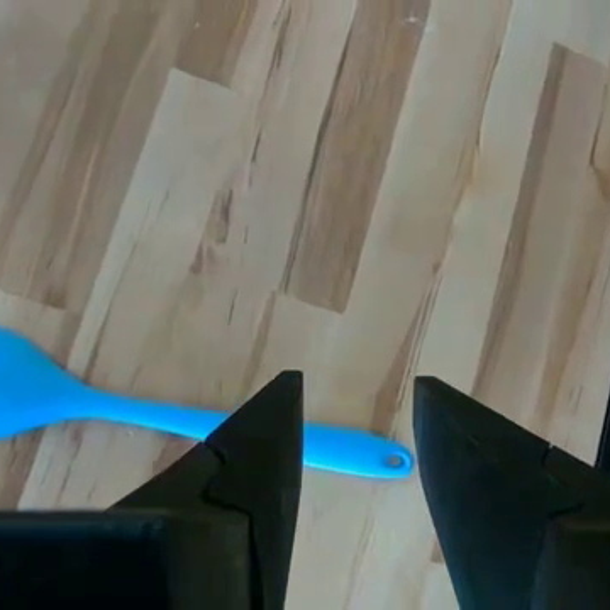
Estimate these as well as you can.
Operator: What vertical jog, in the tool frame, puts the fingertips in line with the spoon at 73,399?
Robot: 7.7 centimetres down.
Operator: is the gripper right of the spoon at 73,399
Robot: Yes.
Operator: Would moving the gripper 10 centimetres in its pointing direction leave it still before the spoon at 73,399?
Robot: Yes.
